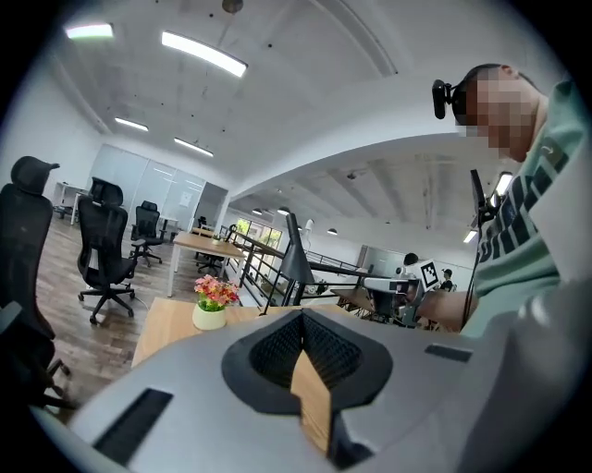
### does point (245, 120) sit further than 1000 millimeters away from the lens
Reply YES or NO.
YES

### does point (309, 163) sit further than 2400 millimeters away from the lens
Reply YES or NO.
NO

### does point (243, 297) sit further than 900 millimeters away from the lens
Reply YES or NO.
YES

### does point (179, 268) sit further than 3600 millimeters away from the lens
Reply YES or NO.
NO

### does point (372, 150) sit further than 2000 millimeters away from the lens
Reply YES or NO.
NO

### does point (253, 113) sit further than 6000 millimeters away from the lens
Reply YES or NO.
NO

